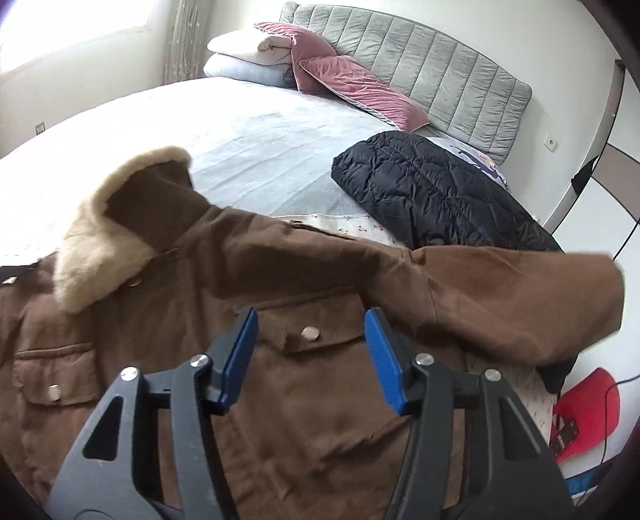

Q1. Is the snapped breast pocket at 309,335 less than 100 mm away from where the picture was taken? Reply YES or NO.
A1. NO.

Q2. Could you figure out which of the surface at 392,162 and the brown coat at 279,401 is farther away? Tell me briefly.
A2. Looks like the surface at 392,162.

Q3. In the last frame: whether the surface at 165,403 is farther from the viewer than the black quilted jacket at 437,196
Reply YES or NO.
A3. NO.

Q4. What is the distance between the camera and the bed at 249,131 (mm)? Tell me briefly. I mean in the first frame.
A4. Depth: 557 mm.

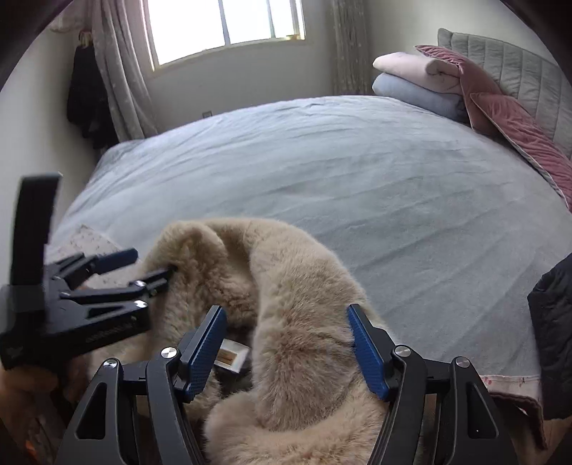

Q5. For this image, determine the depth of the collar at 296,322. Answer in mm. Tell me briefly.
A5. About 108 mm from the camera.

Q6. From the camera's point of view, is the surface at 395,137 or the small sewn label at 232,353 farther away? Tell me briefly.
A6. Farther: the surface at 395,137

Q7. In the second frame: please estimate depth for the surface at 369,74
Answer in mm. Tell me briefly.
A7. 1371 mm from the camera.

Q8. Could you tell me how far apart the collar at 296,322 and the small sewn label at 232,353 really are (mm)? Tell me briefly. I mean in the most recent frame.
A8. Best guess: 67 mm.

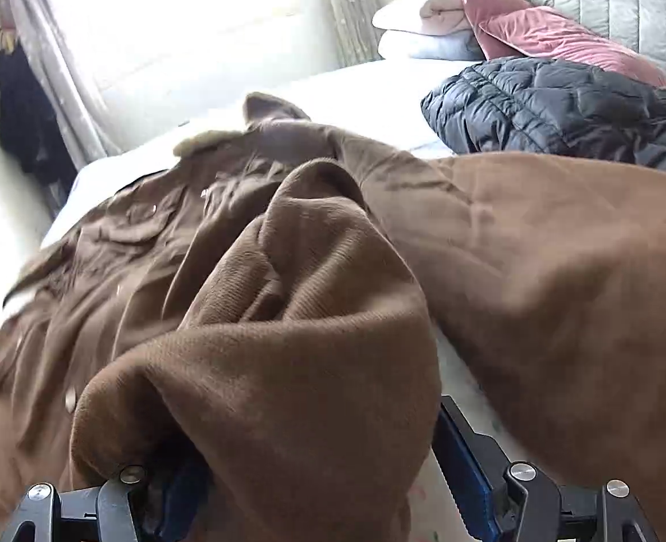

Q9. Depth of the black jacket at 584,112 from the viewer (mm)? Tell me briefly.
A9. 234 mm, roughly.

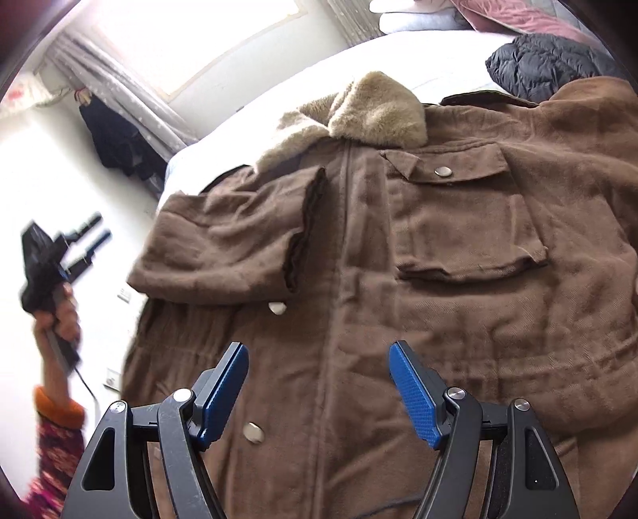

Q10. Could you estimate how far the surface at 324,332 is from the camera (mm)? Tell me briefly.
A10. Around 175 mm.

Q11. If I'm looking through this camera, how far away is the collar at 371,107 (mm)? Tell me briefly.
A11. Its depth is about 254 mm.

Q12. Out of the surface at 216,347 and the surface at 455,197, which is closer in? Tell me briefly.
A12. The closer one is the surface at 455,197.

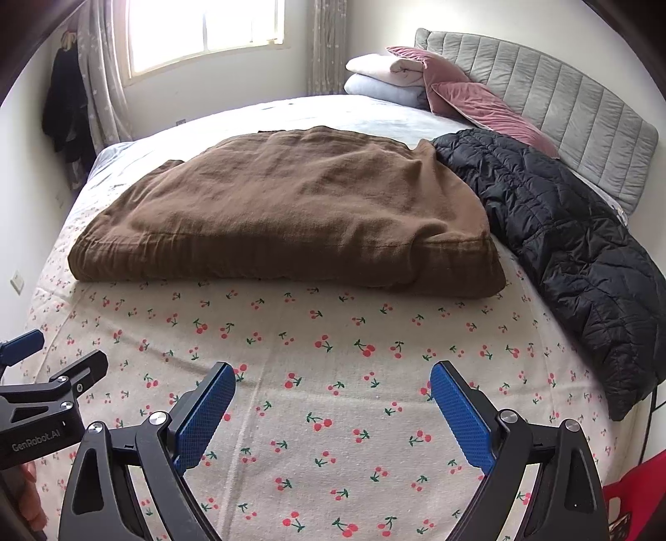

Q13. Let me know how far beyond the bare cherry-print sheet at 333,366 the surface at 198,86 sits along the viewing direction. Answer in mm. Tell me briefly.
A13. About 1243 mm.

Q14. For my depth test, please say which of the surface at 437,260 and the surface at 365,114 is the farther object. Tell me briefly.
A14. I'd go with the surface at 365,114.

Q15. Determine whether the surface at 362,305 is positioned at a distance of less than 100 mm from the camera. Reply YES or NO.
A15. NO.

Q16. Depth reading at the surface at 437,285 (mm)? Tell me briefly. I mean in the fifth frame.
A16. Looks like 213 mm.

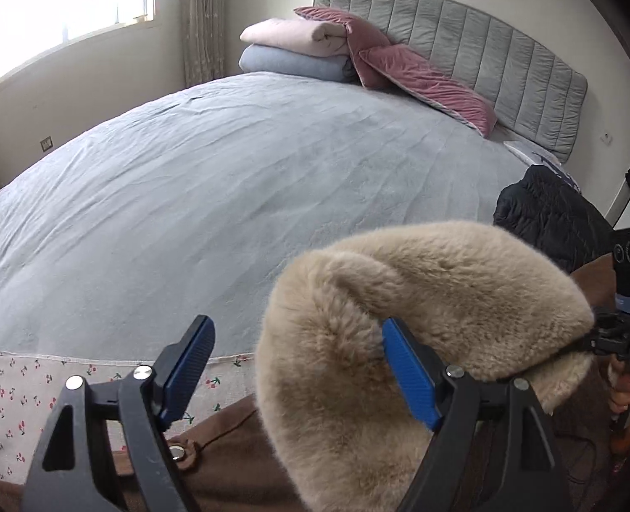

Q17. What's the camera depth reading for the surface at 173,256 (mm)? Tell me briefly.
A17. I'd estimate 266 mm.

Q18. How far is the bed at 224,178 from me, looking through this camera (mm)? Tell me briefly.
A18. It's about 376 mm away.

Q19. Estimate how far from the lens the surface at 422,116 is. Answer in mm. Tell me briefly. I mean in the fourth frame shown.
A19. Close to 237 mm.

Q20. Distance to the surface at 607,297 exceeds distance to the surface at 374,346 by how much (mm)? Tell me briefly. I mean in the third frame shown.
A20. Roughly 40 mm.

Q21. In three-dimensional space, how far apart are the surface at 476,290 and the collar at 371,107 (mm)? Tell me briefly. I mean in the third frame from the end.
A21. roughly 254 mm

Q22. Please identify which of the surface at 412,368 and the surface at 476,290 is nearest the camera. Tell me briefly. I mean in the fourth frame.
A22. I'd say the surface at 412,368.

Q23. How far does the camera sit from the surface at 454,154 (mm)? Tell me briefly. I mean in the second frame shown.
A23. Around 390 mm.

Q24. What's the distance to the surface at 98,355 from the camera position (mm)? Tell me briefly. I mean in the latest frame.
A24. Depth: 172 mm.

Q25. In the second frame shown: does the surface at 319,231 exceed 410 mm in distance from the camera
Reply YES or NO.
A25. NO.

